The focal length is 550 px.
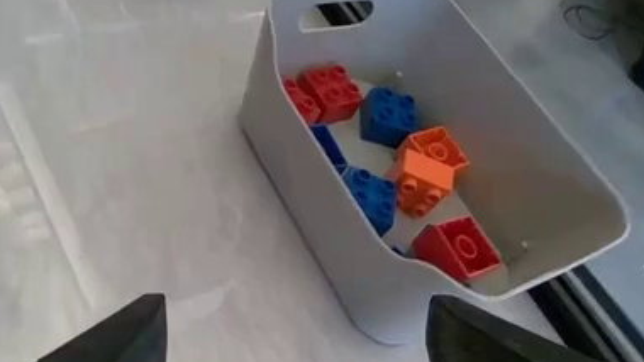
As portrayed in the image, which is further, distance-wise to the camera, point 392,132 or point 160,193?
point 392,132

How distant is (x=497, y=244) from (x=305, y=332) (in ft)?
0.49

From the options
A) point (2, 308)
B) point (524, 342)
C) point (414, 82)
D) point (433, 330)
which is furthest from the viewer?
point (414, 82)

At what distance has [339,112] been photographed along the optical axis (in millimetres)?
369

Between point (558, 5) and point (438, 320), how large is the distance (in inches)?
115.05

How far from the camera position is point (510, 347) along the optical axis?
8.2 centimetres

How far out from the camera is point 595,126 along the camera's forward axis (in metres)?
2.23

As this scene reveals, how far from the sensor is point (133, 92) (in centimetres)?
33.0

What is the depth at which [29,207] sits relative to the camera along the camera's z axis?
25.9 centimetres

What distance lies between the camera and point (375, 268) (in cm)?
26.7

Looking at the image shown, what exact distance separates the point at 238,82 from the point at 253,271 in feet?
0.46

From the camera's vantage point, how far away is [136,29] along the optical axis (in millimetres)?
363

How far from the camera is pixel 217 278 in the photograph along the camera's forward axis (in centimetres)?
28.0

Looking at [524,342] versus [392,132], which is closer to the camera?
[524,342]

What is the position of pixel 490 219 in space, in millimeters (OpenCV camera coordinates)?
(106, 25, 370)

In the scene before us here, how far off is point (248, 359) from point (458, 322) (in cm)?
18.6

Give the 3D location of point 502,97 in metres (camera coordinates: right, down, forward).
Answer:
(0.105, -0.049, 0.351)

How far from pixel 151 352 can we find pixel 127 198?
8.43 inches

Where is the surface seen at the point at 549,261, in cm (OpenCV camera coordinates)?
(12.3, 4.5, 31.7)

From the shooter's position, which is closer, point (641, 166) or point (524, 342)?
point (524, 342)

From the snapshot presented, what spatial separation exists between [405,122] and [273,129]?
0.10 metres

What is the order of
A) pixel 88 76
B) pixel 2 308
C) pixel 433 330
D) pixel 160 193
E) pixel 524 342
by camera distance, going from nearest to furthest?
pixel 524 342 < pixel 433 330 < pixel 2 308 < pixel 160 193 < pixel 88 76

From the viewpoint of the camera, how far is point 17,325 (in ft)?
0.73
